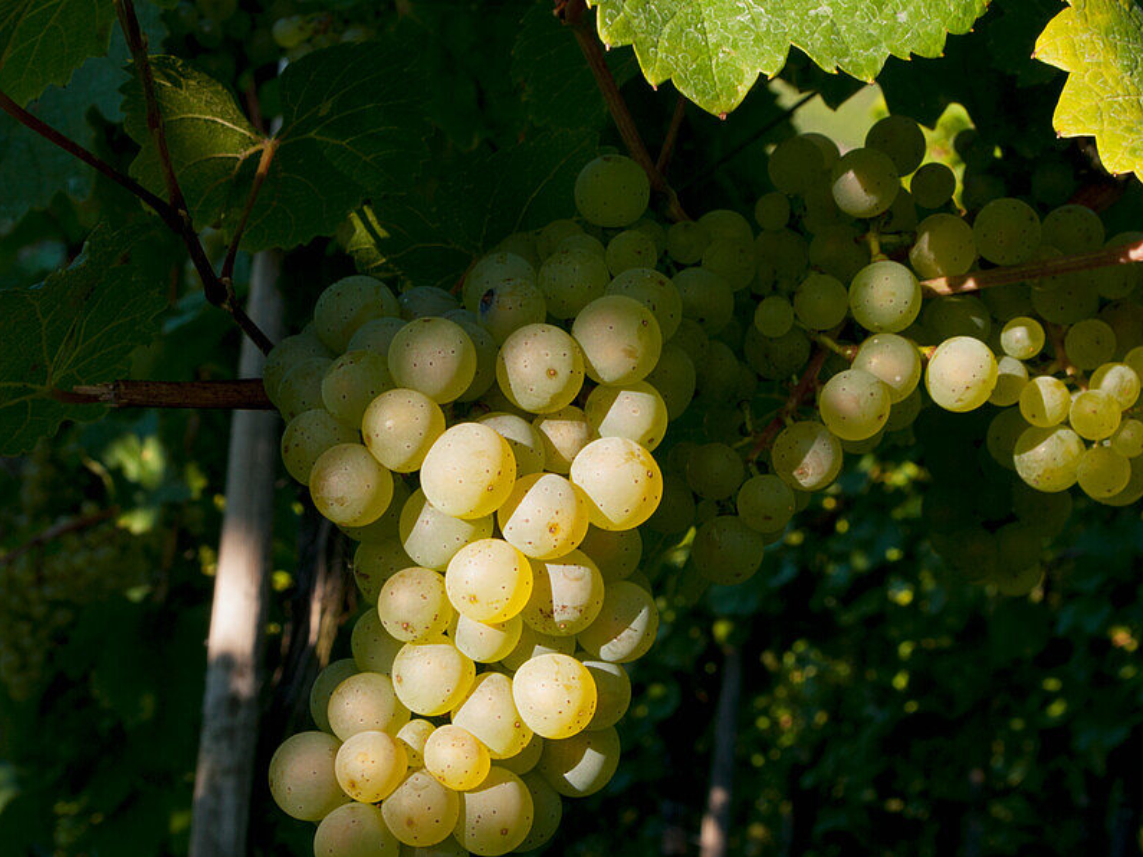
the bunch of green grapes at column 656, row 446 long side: 16.3 centimeters
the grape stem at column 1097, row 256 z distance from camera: 27.6 centimeters
